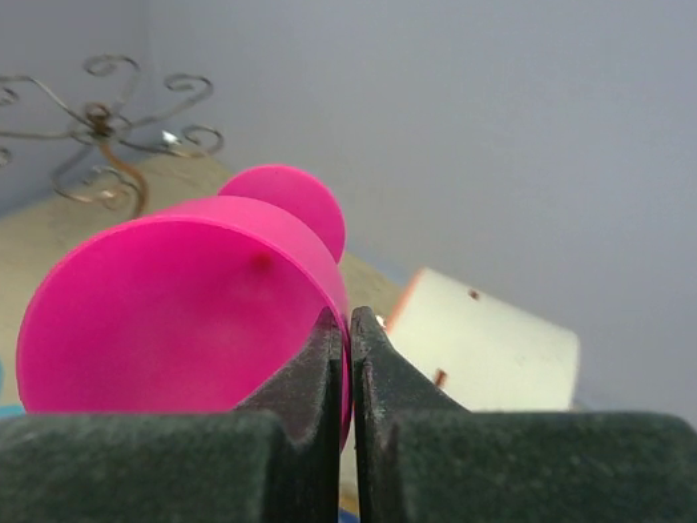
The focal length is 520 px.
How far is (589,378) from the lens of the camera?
718mm

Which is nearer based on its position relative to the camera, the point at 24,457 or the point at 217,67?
the point at 24,457

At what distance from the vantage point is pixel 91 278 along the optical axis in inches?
5.94

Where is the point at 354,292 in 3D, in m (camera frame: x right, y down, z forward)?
(0.010, 0.048, 0.831)

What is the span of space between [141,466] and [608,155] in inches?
24.34

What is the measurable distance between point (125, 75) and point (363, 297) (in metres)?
0.61

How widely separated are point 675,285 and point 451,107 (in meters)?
0.33

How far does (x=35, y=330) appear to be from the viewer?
13.9cm

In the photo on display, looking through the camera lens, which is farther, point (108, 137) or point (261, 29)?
point (261, 29)

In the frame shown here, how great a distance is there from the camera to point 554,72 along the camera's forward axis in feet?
1.82

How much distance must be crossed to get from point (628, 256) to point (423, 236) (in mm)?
284

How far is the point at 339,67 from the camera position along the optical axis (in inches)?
28.81

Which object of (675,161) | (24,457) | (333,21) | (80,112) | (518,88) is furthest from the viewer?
(80,112)

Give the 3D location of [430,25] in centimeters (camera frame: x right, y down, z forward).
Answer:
(9.8, -28.1, 61.8)

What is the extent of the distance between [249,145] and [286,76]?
18.4cm

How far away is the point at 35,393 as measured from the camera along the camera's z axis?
0.14 m

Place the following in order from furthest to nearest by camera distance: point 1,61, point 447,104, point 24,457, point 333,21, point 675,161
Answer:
1. point 1,61
2. point 333,21
3. point 447,104
4. point 675,161
5. point 24,457

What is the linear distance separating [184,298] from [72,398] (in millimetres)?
48

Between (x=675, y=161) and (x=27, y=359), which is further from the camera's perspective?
(x=675, y=161)

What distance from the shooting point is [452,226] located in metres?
0.74

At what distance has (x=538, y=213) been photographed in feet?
2.13

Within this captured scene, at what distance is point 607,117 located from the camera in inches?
21.38

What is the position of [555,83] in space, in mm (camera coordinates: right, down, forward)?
(224, -193, 559)
